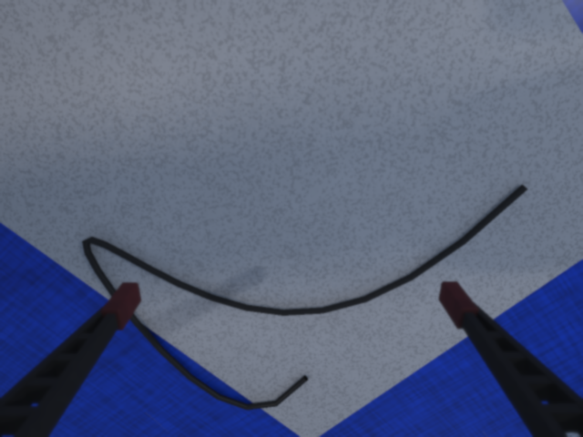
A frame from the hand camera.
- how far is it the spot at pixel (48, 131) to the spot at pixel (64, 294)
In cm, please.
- About 9.5cm, straight-line.
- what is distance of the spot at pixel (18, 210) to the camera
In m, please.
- The spot at pixel (18, 210) sits about 0.196m away.
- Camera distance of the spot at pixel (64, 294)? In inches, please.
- Roughly 8.5in from the viewpoint.
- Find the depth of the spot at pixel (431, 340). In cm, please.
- That's 23.0cm.
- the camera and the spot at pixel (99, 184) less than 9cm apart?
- no
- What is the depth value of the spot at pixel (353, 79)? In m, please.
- I'd say 0.171m.
